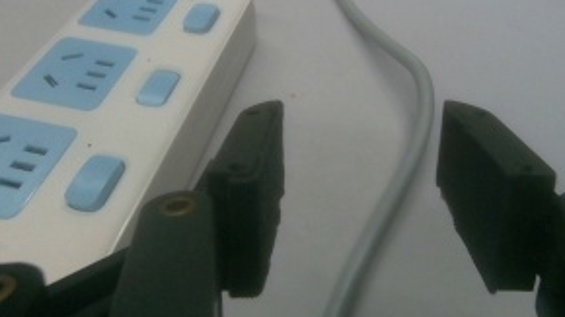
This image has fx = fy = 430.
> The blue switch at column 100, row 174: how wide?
About 0.7 inches, judging by the image.
